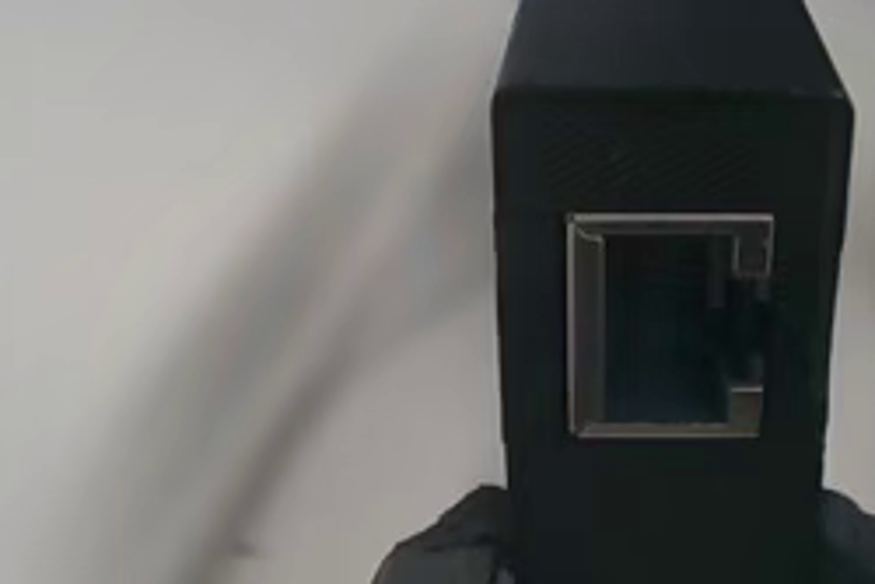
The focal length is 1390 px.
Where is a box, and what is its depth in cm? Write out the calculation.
Position in the image: (663, 456)
Endpoints: (502, 391), (827, 391)
Span in the image = 827 - 502 = 325 px
True span ≈ 2.0 cm
Distance from the camera = focal length × true span / span in the image = 1390 × 2.0 / 325 = 8.6 cm
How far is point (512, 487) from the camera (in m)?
0.086
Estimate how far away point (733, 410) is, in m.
0.083
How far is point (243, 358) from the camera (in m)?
0.264
